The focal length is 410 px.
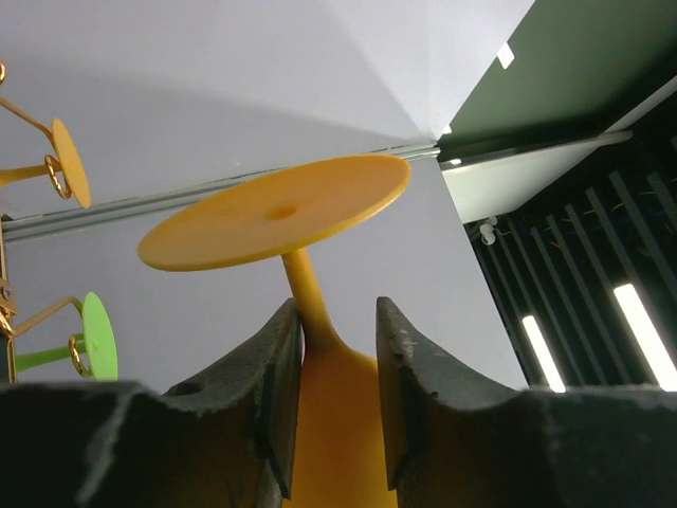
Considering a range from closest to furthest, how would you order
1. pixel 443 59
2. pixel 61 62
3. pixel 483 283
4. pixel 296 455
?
pixel 296 455 → pixel 61 62 → pixel 443 59 → pixel 483 283

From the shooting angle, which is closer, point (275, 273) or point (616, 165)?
point (275, 273)

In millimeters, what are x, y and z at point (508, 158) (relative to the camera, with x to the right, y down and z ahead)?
(628, -366, 1581)

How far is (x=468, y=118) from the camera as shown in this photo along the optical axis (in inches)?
54.79

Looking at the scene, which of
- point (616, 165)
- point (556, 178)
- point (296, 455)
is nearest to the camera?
point (296, 455)

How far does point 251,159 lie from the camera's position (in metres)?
0.838

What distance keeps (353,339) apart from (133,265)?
0.470m

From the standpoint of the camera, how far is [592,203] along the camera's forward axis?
191.3 cm

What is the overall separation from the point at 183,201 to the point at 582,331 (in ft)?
6.874

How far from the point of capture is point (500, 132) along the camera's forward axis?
1.550m

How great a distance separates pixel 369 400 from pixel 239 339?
737 millimetres

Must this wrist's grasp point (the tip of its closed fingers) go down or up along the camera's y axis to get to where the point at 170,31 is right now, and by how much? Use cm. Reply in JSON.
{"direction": "up", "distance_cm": 28.6}

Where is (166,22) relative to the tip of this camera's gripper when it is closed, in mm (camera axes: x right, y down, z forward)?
(-207, -290, 330)

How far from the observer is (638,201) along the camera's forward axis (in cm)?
175.1

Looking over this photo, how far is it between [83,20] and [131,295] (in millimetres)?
510

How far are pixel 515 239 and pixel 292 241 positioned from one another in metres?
2.552

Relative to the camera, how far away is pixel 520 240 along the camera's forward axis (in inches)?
94.79

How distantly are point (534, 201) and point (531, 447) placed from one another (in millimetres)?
2491

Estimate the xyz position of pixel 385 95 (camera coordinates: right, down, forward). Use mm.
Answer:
(76, -295, 772)

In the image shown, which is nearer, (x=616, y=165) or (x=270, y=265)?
(x=270, y=265)

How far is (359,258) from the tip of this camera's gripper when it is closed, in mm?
768

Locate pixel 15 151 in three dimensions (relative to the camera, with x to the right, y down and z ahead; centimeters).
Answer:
(-48.8, -15.0, 60.4)

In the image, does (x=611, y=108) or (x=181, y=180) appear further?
(x=611, y=108)

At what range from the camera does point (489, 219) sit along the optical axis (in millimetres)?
2512

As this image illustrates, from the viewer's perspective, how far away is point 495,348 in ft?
2.983

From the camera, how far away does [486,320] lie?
3.040 feet

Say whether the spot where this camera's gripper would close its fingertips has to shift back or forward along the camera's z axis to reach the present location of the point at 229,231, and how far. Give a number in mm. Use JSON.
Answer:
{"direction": "back", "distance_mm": 28}
